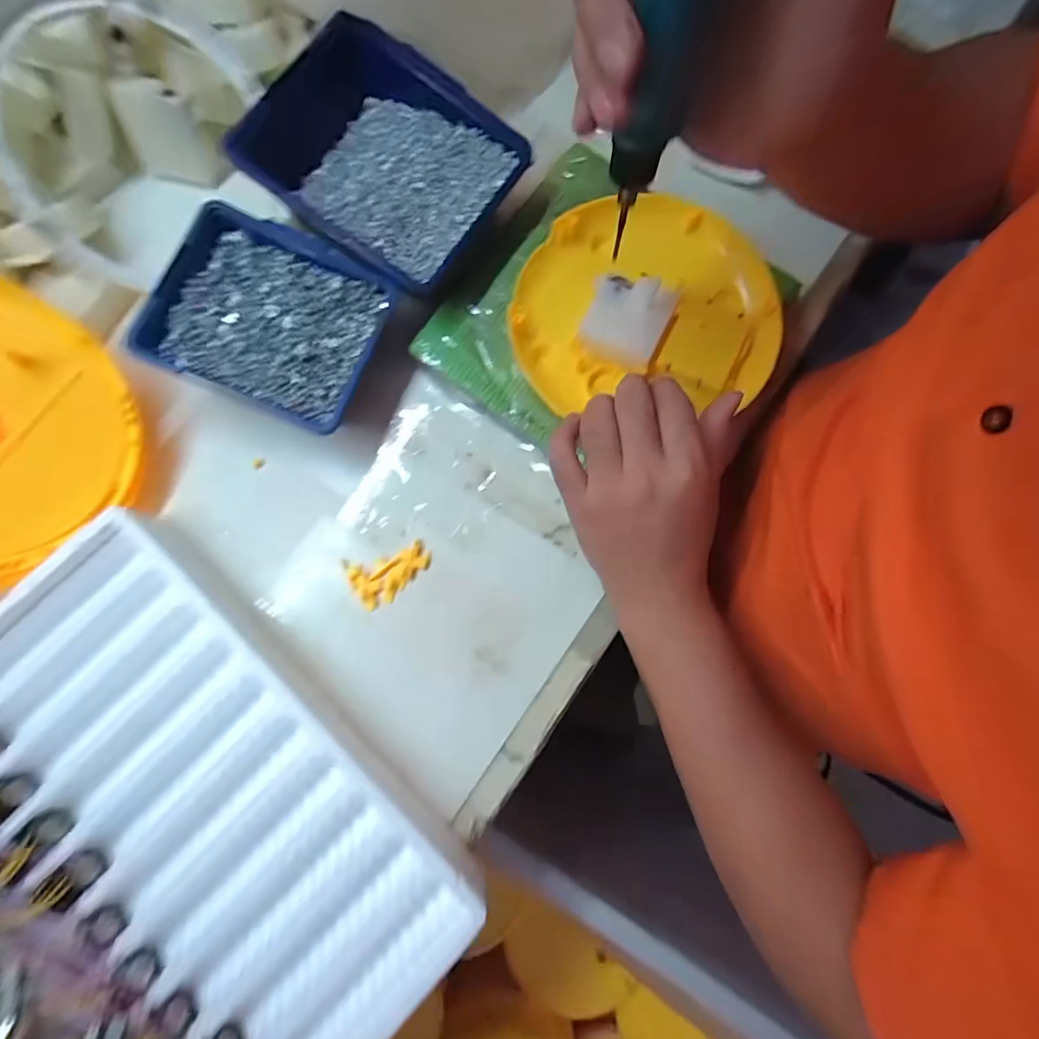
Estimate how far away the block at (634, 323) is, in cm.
33.9
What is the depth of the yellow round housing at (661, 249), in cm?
35.9
